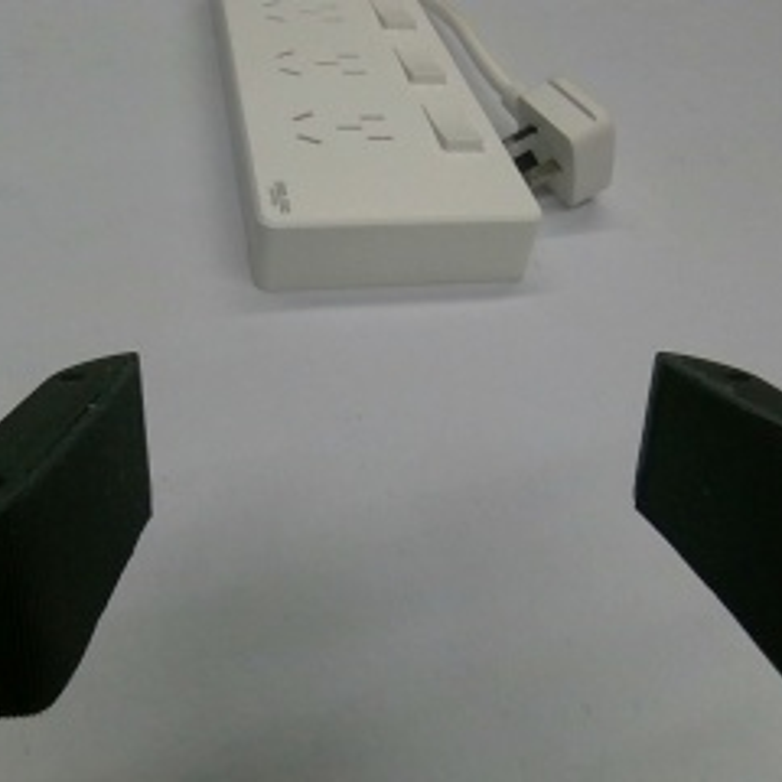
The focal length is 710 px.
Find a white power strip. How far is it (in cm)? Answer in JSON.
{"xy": [389, 203], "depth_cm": 20.6}
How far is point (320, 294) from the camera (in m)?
0.214
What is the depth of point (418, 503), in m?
0.170
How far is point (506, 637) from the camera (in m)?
0.151
